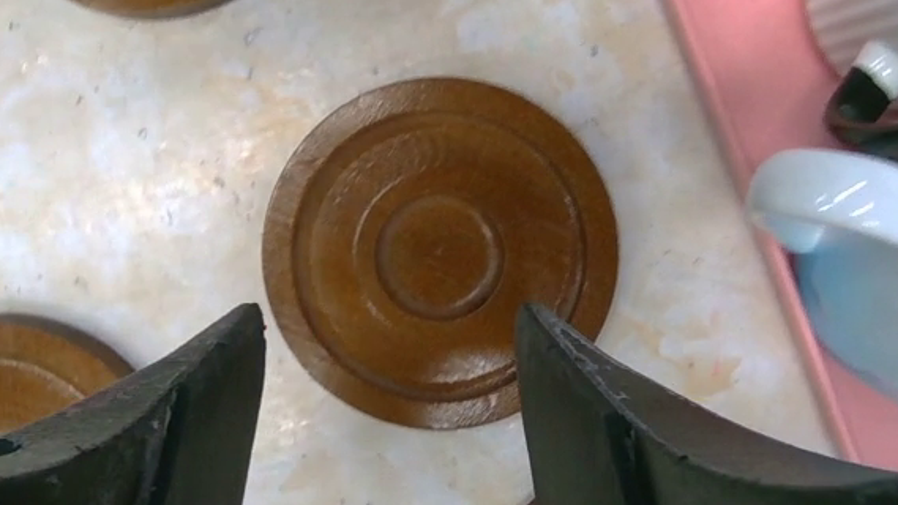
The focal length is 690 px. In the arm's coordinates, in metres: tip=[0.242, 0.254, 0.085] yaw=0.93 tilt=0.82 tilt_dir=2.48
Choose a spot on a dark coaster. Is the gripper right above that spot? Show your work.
Dark coaster: at (442, 221)
Where the gripper would land: (388, 280)
Error right in the picture ≈ 0.017 m
Error up in the picture ≈ 0.019 m
Picture right, in the arm's axes = (cos(yaw), sin(yaw)) = (cos(0.93), sin(0.93)) = (0.598, 0.802)
Picture up, in the arm's axes = (-sin(yaw), cos(yaw)) = (-0.802, 0.598)
Move = error right × picture right + error up × picture up = 0.017 × (0.598, 0.802) + 0.019 × (-0.802, 0.598) = (-0.005, 0.025) m
New position = tip + move = (0.242, 0.254) + (-0.005, 0.025) = (0.237, 0.279) m
Distance to move = √((-0.005)² + 0.025²) = 0.025 m
Lined up (within 0.02 m)? 0.025 ≥ 0.02, so no
